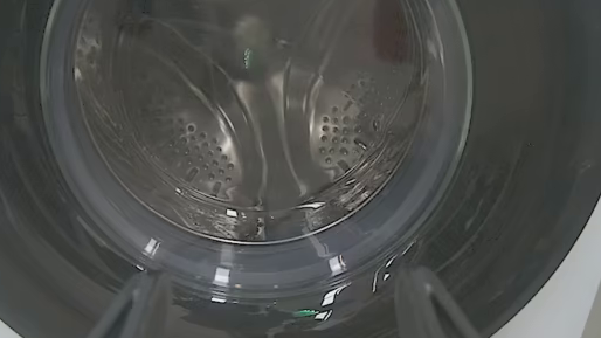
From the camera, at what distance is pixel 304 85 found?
45.0 centimetres

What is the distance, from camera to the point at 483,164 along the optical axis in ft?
1.39

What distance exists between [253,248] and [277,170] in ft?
0.24

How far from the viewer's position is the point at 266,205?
492mm

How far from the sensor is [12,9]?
0.37 meters

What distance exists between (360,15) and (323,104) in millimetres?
73

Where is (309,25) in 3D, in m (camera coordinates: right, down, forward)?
(0.007, -0.102, 0.426)

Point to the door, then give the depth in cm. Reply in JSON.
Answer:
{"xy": [250, 76], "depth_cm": 44.6}

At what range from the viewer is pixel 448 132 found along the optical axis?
1.481 ft

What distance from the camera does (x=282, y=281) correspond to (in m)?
0.49

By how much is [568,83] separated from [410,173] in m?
0.13

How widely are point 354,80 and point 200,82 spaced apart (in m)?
0.12

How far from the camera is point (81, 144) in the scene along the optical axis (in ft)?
1.45

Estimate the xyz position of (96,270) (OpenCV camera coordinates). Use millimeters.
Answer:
(-157, 80, 431)

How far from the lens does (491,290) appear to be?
1.441 feet
